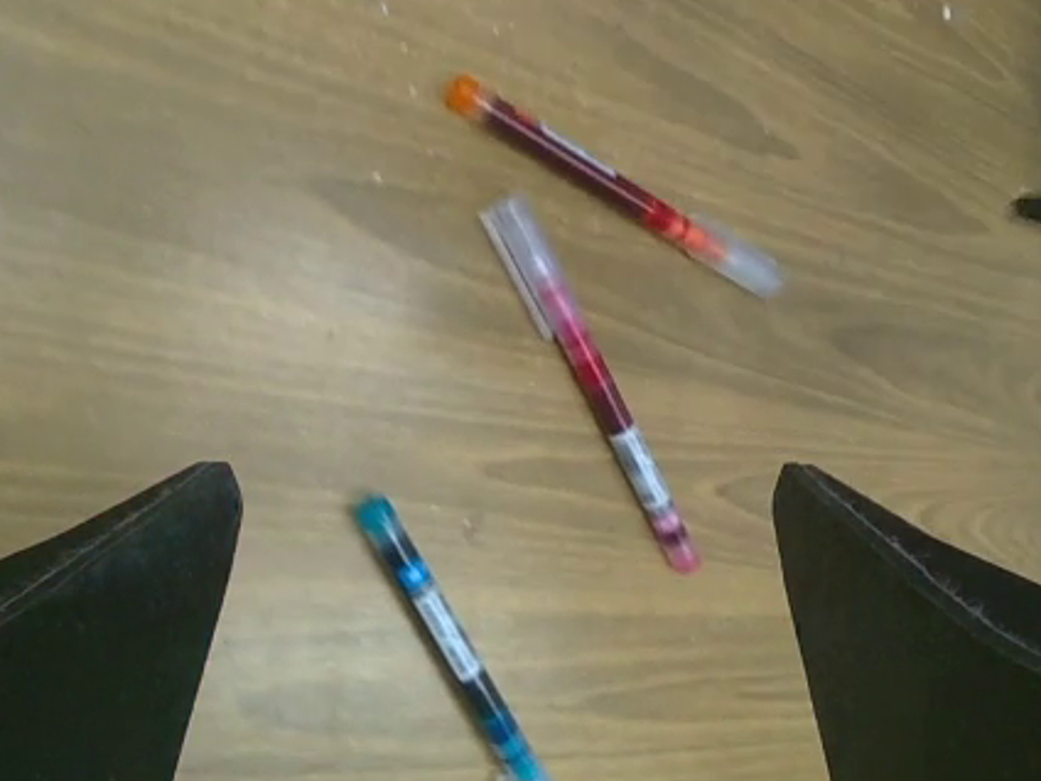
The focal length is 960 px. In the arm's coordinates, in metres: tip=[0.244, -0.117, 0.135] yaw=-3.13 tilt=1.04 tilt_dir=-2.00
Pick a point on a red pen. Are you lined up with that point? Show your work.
Red pen: pixel (703, 239)
Spot straight below the gripper: (243, 448)
Error right in the image: about 0.153 m
Error up in the image: about 0.065 m
Image right, in the arm's axes = (cos(yaw), sin(yaw)) = (cos(-3.13), sin(-3.13)) = (-1.000, -0.012)
Image up, in the arm's axes = (-sin(yaw), cos(yaw)) = (0.012, -1.000)
Move = error right * image right + error up * image up = 0.153 * (-1.000, -0.012) + 0.065 * (0.012, -1.000) = (-0.152, -0.067) m
Goal = tip + move = (0.244, -0.117) + (-0.152, -0.067) = (0.092, -0.184) m
Distance to move = sqrt((-0.152)^2 + (-0.067)^2) = 0.166 m
Lined up (within 0.02 m)? 0.166 >= 0.02, so no
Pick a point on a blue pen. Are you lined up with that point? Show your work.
Blue pen: pixel (524, 779)
Spot straight below the gripper: (243, 448)
Error right in the image: about 0.084 m
Error up in the image: about -0.104 m
Image right, in the arm's axes = (cos(yaw), sin(yaw)) = (cos(-3.13), sin(-3.13)) = (-1.000, -0.012)
Image up, in the arm's axes = (-sin(yaw), cos(yaw)) = (0.012, -1.000)
Move = error right * image right + error up * image up = 0.084 * (-1.000, -0.012) + (-0.104) * (0.012, -1.000) = (-0.085, 0.103) m
Goal = tip + move = (0.244, -0.117) + (-0.085, 0.103) = (0.159, -0.014) m
Distance to move = sqrt((-0.085)^2 + 0.103^2) = 0.134 m
Lined up (within 0.02 m)? 0.134 >= 0.02, so no
